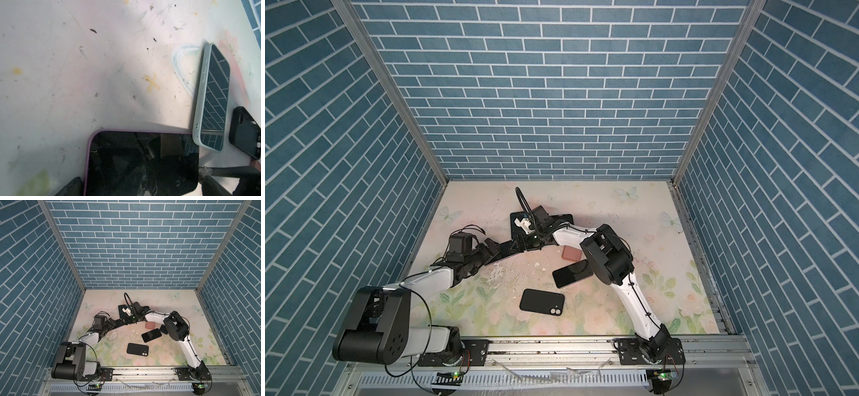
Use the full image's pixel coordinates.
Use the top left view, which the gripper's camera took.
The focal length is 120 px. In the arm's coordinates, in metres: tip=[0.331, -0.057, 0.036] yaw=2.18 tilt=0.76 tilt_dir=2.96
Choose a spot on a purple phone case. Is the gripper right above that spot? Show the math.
Purple phone case: at (87, 160)
Where the gripper would land: (125, 170)
Error right in the image ≈ -0.033 m
Error up in the image ≈ 0.014 m
Image right, in the arm's axes = (cos(yaw), sin(yaw)) = (cos(2.18), sin(2.18)) = (-0.572, 0.820)
Image up, in the arm's axes = (-sin(yaw), cos(yaw)) = (-0.820, -0.572)
Move = error right × image right + error up × image up = -0.033 × (-0.572, 0.820) + 0.014 × (-0.820, -0.572) = (0.007, -0.035) m
Target = tip + move = (0.331, -0.057) + (0.007, -0.035) = (0.338, -0.092) m
Distance to move = √(0.007² + (-0.035)²) = 0.036 m
Lined up (within 0.02 m)? 0.036 ≥ 0.02, so no
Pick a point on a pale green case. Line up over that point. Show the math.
Pale green case: at (212, 105)
Where the gripper would land: (125, 170)
Error right in the image ≈ 0.140 m
Error up in the image ≈ 0.062 m
Image right, in the arm's axes = (cos(yaw), sin(yaw)) = (cos(2.18), sin(2.18)) = (-0.572, 0.820)
Image up, in the arm's axes = (-sin(yaw), cos(yaw)) = (-0.820, -0.572)
Move = error right × image right + error up × image up = 0.140 × (-0.572, 0.820) + 0.062 × (-0.820, -0.572) = (-0.131, 0.079) m
Target = tip + move = (0.331, -0.057) + (-0.131, 0.079) = (0.200, 0.022) m
Distance to move = √((-0.131)² + 0.079²) = 0.153 m
Lined up before moving (within 0.02 m)? 0.153 ≥ 0.02, so no
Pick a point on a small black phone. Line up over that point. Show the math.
Small black phone: at (245, 131)
Where the gripper would land: (125, 170)
Error right in the image ≈ 0.286 m
Error up in the image ≈ 0.015 m
Image right, in the arm's axes = (cos(yaw), sin(yaw)) = (cos(2.18), sin(2.18)) = (-0.572, 0.820)
Image up, in the arm's axes = (-sin(yaw), cos(yaw)) = (-0.820, -0.572)
Move = error right × image right + error up × image up = 0.286 × (-0.572, 0.820) + 0.015 × (-0.820, -0.572) = (-0.176, 0.226) m
Target = tip + move = (0.331, -0.057) + (-0.176, 0.226) = (0.155, 0.169) m
Distance to move = √((-0.176)² + 0.226²) = 0.286 m
Lined up before moving (within 0.02 m)? 0.286 ≥ 0.02, so no
